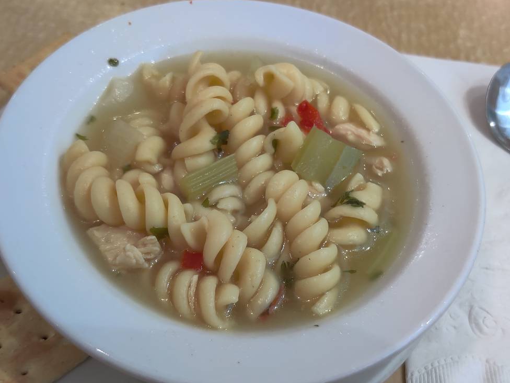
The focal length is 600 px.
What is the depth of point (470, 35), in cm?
36.9
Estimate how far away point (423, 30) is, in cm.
36.9
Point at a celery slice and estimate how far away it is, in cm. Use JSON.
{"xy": [324, 159], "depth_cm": 24.0}
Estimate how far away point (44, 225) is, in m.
0.202
